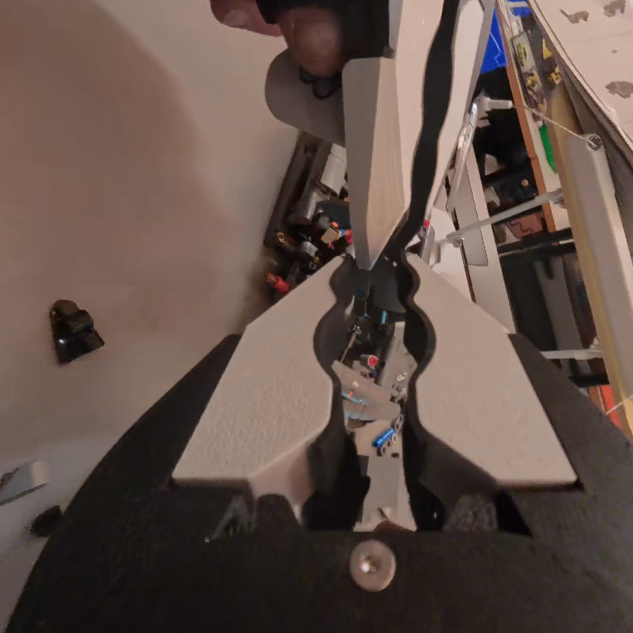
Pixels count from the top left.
camera range to pixel (508, 603): 45 mm.
farther one between pixel (94, 157) and pixel (529, 132): Pixel (529, 132).
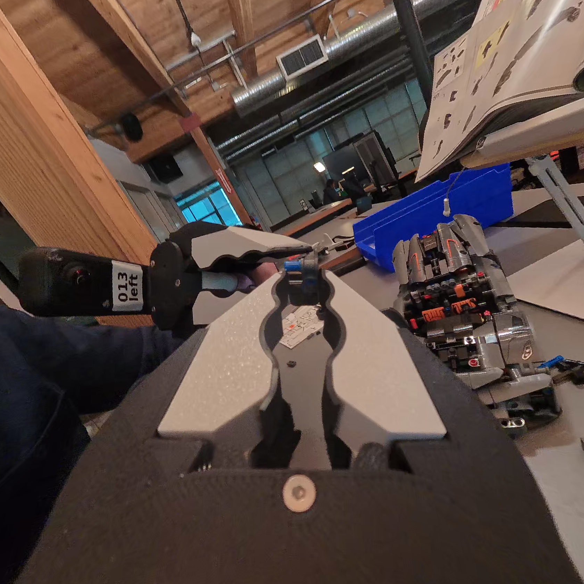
camera range to pixel (526, 20): 273 mm.
farther one between pixel (581, 152) and pixel (259, 101): Pixel (259, 101).
